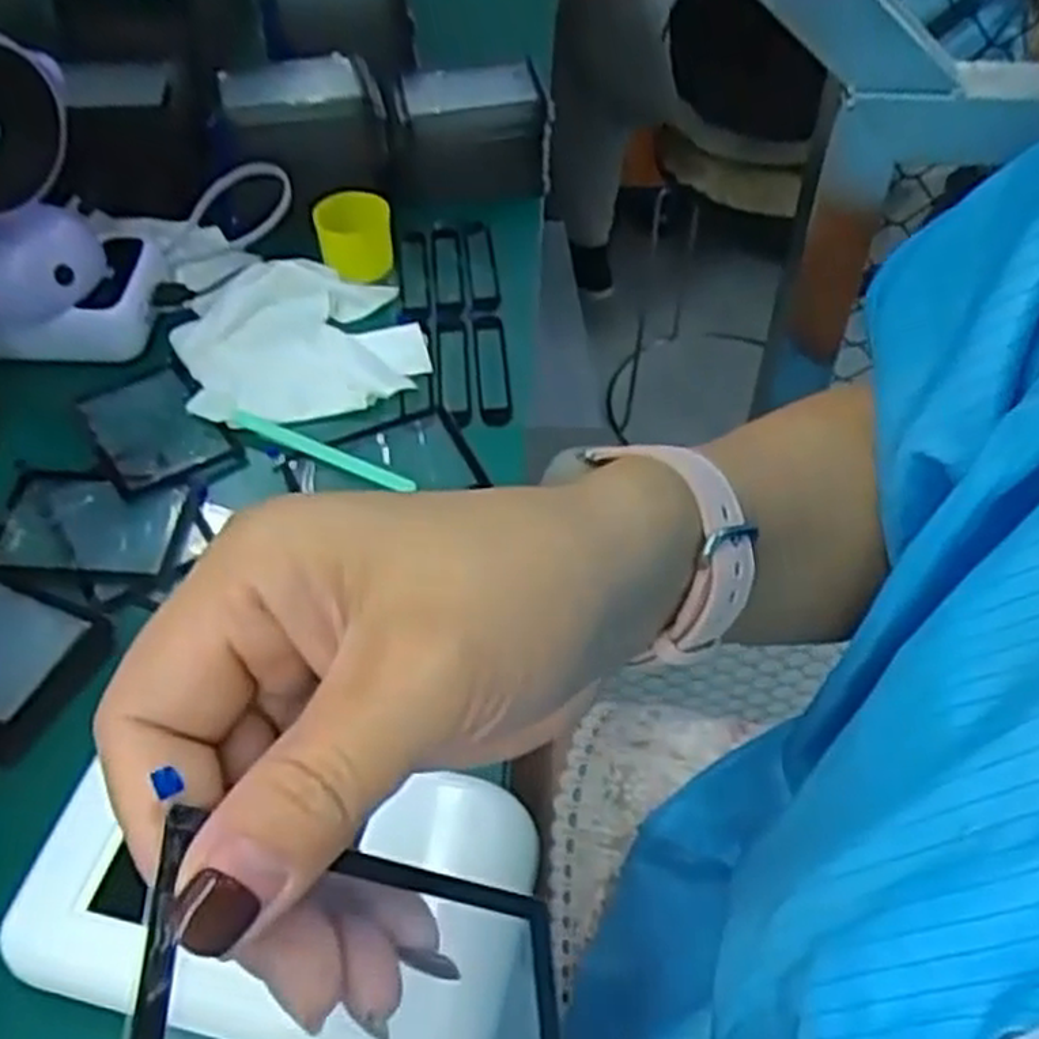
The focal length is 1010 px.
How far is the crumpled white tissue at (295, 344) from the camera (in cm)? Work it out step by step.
Edge pixels: (187, 401), (428, 353)
Actual span ~ 12.3 cm
Span in the image = sqrt((428 - 187)**2 + (401 - 353)**2) = 246 px
Depth = focal length * actual span / span in the image = 1010 * 12.3 / 246 = 50.5 cm
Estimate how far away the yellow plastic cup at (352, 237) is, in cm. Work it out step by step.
Edge pixels: (353, 189), (353, 282)
Actual span ~ 5.0 cm
Span in the image = 282 - 189 = 93 px
Depth = focal length * actual span / span in the image = 1010 * 5.0 / 93 = 54.3 cm
